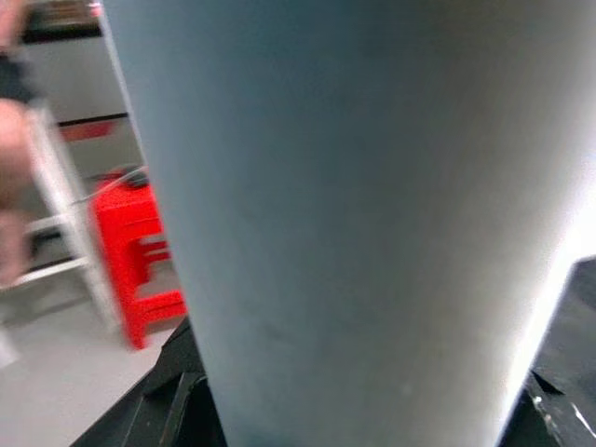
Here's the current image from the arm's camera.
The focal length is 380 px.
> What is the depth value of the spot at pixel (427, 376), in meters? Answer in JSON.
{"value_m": 0.06}
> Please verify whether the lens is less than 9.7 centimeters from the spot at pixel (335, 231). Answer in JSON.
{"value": true}
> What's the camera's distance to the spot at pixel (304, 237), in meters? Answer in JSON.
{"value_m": 0.05}
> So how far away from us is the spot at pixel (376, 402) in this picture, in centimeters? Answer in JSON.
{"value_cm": 6}
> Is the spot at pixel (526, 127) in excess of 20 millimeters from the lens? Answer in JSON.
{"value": true}
